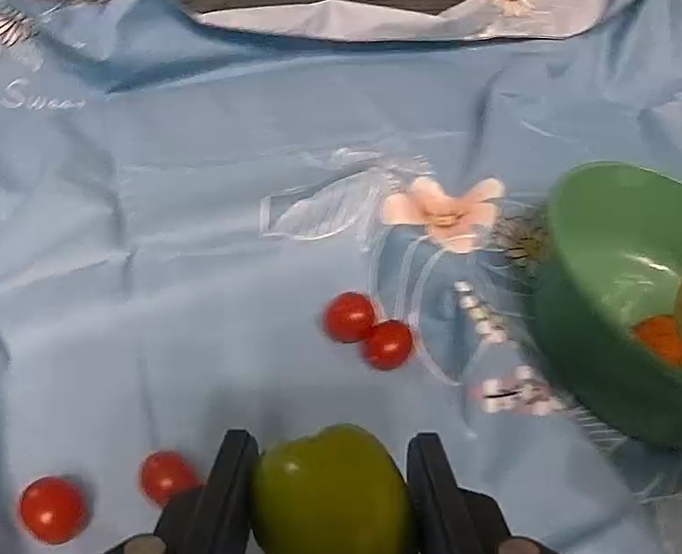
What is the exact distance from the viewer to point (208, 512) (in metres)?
0.086

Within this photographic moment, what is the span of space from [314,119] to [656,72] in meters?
0.522

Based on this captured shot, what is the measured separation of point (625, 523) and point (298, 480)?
19.2 cm

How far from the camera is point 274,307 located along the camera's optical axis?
1.036ft

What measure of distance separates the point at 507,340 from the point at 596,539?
0.114m

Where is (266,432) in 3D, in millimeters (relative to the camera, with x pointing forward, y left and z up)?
(261, 37, -77)

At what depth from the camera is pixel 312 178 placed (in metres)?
0.406

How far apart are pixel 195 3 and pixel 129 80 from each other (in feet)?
0.349

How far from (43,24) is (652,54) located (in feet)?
2.468

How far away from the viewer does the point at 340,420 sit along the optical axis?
0.271 m

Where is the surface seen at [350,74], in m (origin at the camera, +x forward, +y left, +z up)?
(0.545, -0.010, 0.214)

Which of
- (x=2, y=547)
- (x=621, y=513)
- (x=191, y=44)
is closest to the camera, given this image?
(x=2, y=547)

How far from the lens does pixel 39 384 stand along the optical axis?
0.260 metres

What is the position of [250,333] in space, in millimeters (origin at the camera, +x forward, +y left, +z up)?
(302, 51, -32)

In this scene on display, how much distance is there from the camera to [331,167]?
0.423 metres

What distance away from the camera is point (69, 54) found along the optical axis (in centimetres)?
44.2

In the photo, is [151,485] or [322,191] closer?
[151,485]

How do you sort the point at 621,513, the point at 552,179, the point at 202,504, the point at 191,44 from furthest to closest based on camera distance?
the point at 191,44
the point at 552,179
the point at 621,513
the point at 202,504

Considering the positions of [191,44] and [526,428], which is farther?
[191,44]

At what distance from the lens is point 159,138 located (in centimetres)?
43.0

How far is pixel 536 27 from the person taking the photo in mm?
595

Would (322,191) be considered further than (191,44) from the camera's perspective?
No

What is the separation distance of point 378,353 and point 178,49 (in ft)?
1.277
